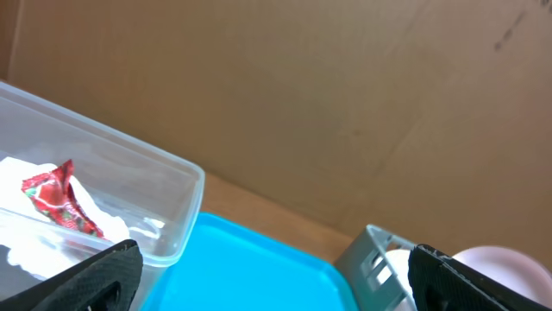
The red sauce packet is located 30.9 cm from the end effector's fingertips.
